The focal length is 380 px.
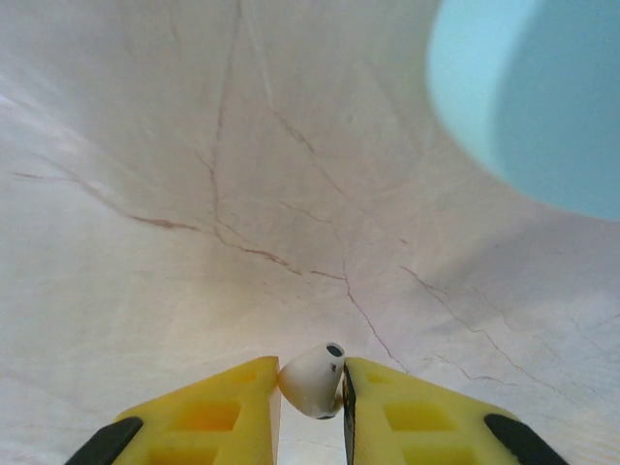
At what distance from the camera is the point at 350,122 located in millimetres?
68

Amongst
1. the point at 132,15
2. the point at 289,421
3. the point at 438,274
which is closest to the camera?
the point at 132,15

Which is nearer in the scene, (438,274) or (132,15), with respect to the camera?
(132,15)

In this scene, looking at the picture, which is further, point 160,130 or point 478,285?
point 478,285

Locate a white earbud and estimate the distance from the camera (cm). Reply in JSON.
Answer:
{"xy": [312, 380], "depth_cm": 8.4}

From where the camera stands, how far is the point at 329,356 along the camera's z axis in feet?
0.281

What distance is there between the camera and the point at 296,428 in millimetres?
144

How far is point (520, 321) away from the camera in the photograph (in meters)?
0.129

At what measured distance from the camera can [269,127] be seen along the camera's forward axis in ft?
0.215

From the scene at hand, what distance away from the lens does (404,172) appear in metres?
0.078

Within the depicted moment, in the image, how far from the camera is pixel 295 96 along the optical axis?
63 mm

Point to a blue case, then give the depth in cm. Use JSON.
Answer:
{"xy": [542, 97], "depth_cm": 4.7}

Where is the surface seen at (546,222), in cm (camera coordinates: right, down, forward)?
(6.3, -0.3, 9.8)

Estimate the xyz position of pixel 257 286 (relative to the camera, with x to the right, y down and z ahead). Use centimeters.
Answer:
(-1.1, 1.2, 9.0)

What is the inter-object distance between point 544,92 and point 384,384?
57 millimetres

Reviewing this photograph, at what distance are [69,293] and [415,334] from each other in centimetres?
9.5

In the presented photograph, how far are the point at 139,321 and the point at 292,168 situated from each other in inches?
2.04

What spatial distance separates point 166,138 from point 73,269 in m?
0.035

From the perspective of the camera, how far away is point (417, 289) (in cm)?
10.4
